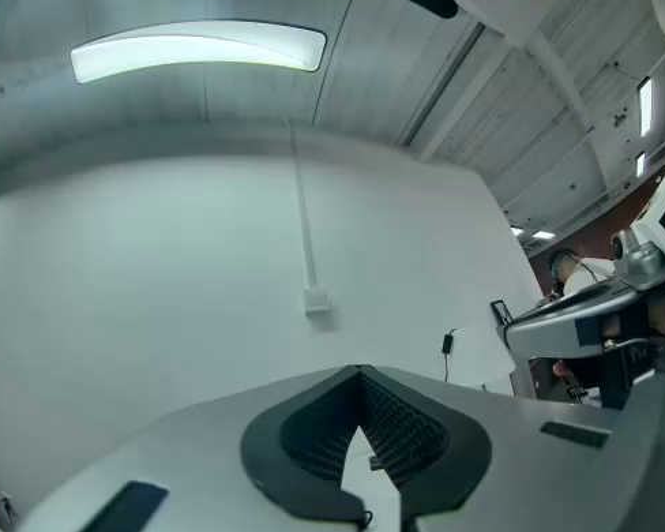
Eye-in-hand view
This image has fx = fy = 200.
[request] Taking pixel (365, 371) as the closer one, how much farther is pixel (459, 197), in centimeters?
[reply] 134.5 cm
[request] Find the distance between pixel (416, 113) and the camera. (Unit: centimeters)
[reply] 124.9 cm
[request] For this photo, is pixel (325, 328) or pixel (449, 127) closer to the camera?
[reply] pixel (325, 328)
[request] Give the depth of pixel (522, 168) relative to the camera. (Unit: centimeters)
[reply] 178.2 cm
